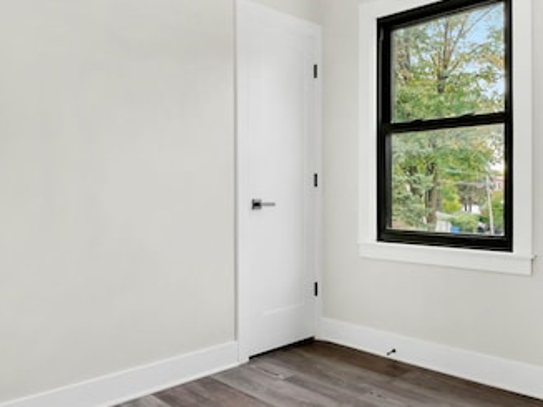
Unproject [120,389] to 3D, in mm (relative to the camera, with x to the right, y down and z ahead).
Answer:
(-809, 992, 2737)

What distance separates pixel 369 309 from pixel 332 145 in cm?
122

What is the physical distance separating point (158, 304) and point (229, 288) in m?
0.53

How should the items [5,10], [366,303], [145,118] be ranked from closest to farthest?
1. [5,10]
2. [145,118]
3. [366,303]

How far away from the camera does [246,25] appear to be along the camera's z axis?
3.35 metres

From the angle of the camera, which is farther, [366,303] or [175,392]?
[366,303]

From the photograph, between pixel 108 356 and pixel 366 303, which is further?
pixel 366 303

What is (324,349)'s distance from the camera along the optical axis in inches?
145

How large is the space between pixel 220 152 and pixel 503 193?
172 centimetres

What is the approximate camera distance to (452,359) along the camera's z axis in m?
3.16

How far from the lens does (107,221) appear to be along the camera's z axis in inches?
106

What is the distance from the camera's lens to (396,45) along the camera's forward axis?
141 inches

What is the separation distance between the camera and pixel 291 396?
2.85m

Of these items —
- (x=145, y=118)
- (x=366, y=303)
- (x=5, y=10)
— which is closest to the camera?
(x=5, y=10)

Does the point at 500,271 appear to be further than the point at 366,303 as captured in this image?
No

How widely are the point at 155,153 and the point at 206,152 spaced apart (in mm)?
364

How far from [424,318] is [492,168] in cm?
103

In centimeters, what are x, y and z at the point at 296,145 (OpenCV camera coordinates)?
(18, -43, 374)

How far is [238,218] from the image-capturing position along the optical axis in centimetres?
331

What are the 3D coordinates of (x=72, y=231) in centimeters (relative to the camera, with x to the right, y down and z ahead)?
(-100, 14, 256)

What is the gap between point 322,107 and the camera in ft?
12.7

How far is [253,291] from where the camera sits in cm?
344

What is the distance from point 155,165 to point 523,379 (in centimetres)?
238
